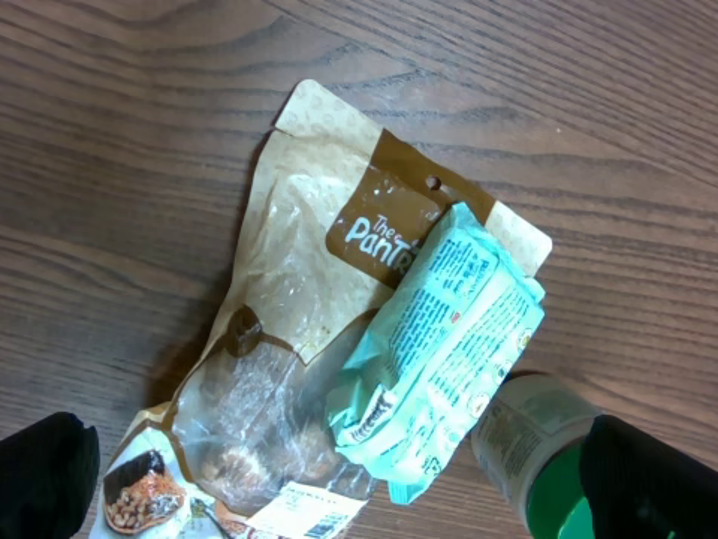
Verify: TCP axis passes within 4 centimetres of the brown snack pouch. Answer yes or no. yes
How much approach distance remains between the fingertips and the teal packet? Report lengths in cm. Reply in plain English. Looks like 10 centimetres.
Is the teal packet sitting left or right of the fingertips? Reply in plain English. Right, that's it.
